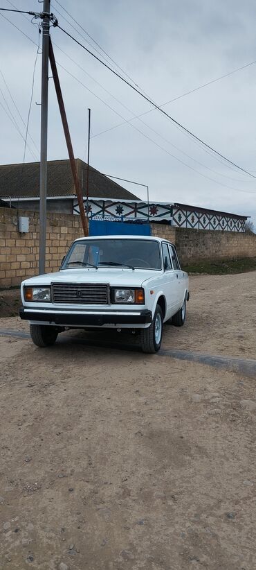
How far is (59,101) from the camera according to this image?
1213 centimetres

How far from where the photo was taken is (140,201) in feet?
104

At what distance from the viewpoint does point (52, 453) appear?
10.4 feet

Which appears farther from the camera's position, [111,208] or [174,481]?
[111,208]

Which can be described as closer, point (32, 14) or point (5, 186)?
point (32, 14)

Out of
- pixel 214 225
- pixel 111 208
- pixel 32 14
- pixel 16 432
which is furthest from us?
pixel 214 225

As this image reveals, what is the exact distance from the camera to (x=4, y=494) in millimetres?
2689

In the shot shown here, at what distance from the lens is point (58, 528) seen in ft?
7.79

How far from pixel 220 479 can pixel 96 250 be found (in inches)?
158

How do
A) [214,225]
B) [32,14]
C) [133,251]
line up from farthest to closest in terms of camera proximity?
1. [214,225]
2. [32,14]
3. [133,251]

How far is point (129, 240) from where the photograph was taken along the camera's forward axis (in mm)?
6426

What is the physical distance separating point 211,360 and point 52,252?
356 inches

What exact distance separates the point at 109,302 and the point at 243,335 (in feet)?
8.84

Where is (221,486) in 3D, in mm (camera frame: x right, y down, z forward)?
(579, 1241, 2777)

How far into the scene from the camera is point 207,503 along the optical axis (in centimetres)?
260

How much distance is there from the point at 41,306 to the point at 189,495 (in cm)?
318

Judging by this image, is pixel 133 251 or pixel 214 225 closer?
pixel 133 251

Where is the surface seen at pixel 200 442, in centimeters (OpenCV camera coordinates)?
(53, 115, 331)

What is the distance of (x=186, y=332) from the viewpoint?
7.25 m

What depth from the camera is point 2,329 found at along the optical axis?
7582 millimetres

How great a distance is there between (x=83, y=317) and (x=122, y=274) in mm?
769

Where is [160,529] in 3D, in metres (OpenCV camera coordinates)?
(0.17, 1.28, 2.37)

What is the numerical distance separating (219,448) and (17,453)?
1.44 m
